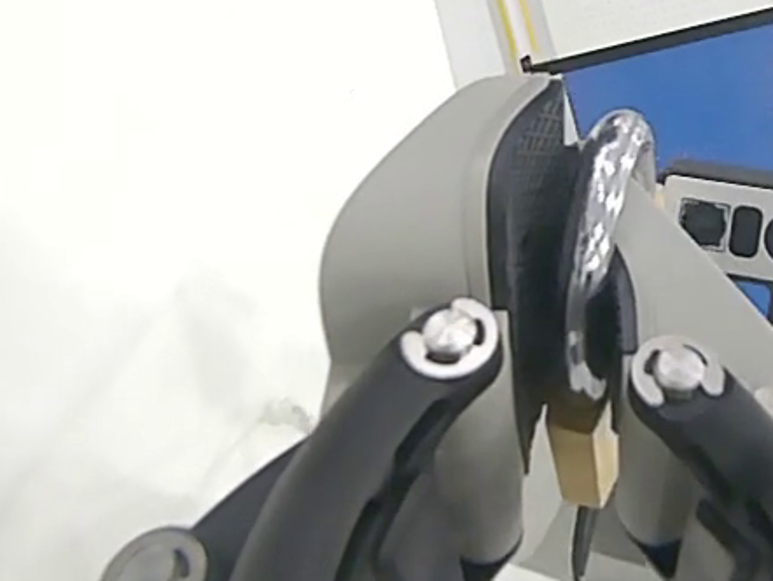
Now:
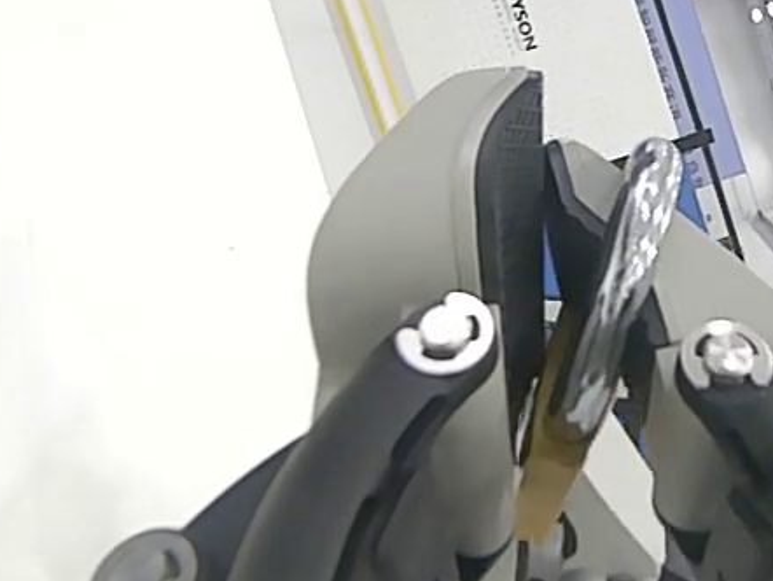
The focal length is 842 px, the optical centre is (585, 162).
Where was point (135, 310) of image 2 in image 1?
[263, 136]
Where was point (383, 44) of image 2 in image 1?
out of view
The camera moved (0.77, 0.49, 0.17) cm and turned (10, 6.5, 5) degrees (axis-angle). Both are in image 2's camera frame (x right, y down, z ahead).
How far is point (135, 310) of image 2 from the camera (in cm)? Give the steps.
Same point in image 1: (263, 136)
Lens distortion: too large to triangulate
Depth ~ 39.2 cm
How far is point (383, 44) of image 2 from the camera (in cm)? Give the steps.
Same point in image 1: out of view, so can't triangulate
Depth ~ 294.5 cm
